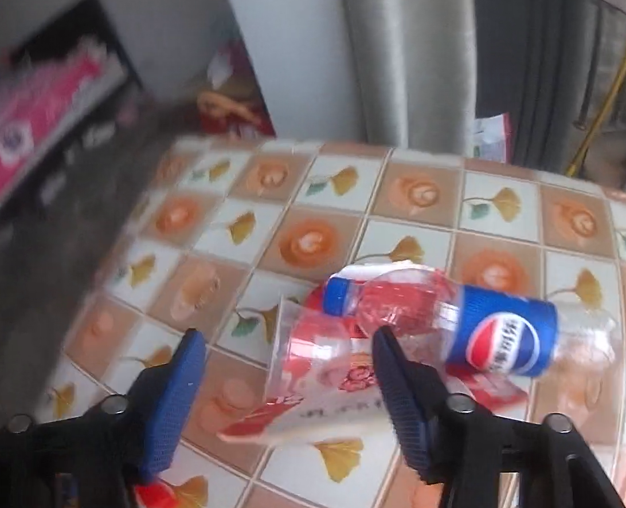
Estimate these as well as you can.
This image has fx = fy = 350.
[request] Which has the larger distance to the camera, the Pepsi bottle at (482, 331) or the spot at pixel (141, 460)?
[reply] Pepsi bottle at (482, 331)
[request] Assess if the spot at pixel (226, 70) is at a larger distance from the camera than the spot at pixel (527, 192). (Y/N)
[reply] Y
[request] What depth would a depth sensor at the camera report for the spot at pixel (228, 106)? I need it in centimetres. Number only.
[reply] 97.5
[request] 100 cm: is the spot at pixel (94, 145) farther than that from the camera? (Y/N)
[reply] Y
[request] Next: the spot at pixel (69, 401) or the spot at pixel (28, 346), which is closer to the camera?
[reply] spot at pixel (69, 401)
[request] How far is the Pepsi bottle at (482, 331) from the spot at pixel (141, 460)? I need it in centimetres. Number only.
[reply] 19.6
